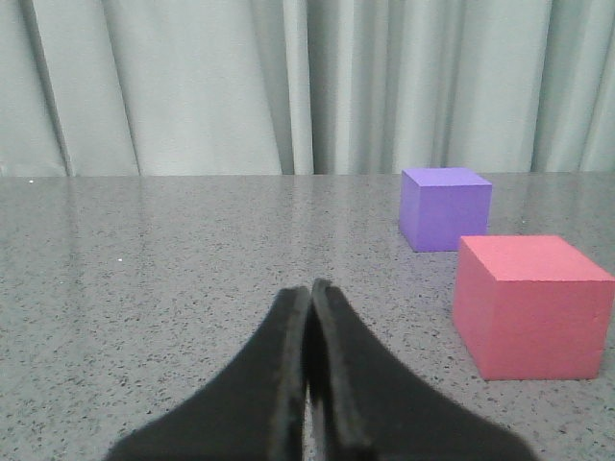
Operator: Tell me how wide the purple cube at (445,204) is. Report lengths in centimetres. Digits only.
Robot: 8.1
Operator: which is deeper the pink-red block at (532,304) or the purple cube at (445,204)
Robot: purple cube
